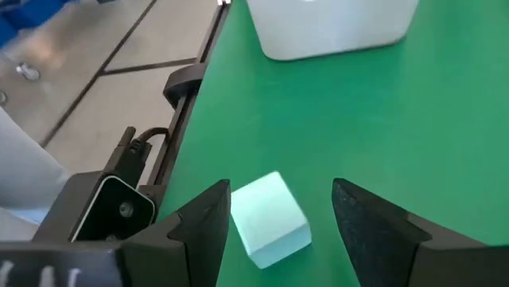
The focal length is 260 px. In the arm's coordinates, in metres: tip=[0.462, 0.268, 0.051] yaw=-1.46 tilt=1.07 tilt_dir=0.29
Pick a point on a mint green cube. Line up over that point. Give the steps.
Mint green cube: pixel (270, 219)
Spot straight below the gripper: (286, 200)
Error right in the picture ≈ -0.008 m
Error up in the picture ≈ -0.007 m
Picture right, in the arm's axes = (cos(yaw), sin(yaw)) = (cos(-1.46), sin(-1.46)) = (0.111, -0.994)
Picture up, in the arm's axes = (-sin(yaw), cos(yaw)) = (0.994, 0.111)
Move = error right * picture right + error up * picture up = -0.008 * (0.111, -0.994) + (-0.007) * (0.994, 0.111) = (-0.008, 0.007) m
Goal = tip + move = (0.462, 0.268) + (-0.008, 0.007) = (0.454, 0.275) m
Distance to move = sqrt((-0.008)^2 + 0.007^2) = 0.011 m
Lined up to begin with (within 0.02 m)? 0.011 < 0.02, so yes
